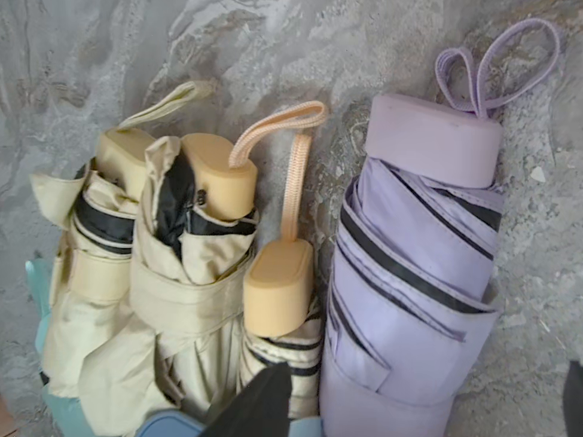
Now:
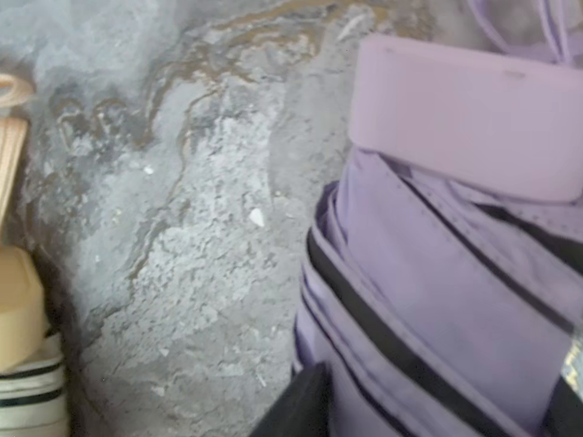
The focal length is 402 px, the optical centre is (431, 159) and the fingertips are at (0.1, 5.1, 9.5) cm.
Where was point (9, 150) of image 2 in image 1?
[299, 164]
